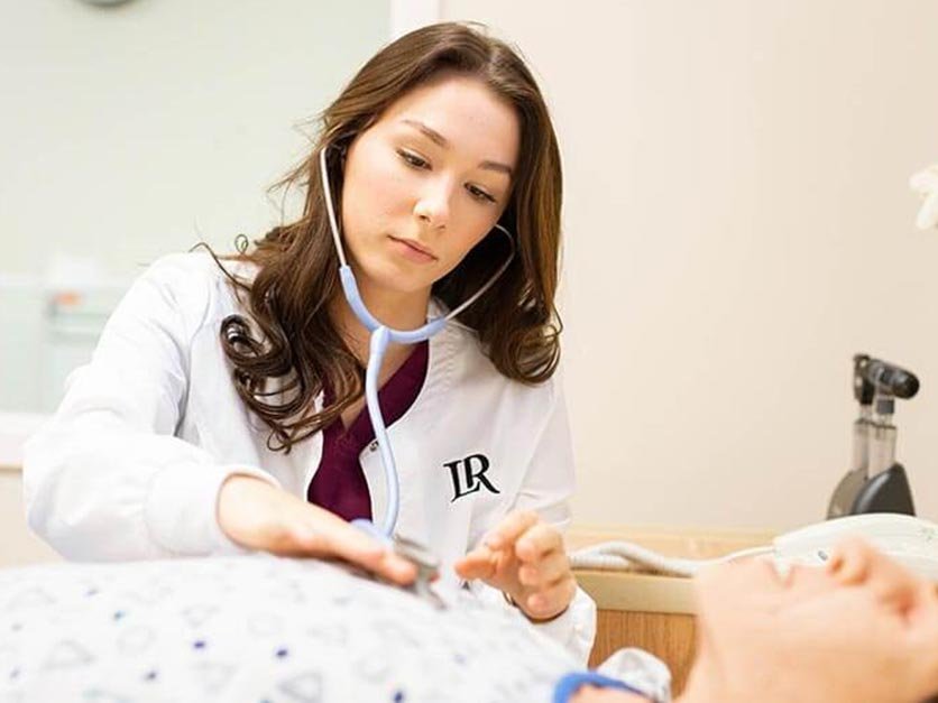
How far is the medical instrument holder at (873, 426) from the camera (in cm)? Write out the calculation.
Endpoints: (869, 355), (864, 514)
Actual size: about 22.8 cm
Size in the image = sqrt((869 - 864)^2 + (514 - 355)^2) = 159 px
Focal length: about 1230 px
Depth = focal length * actual size / size in the image = 1230 * 22.8 / 159 = 176.4 cm
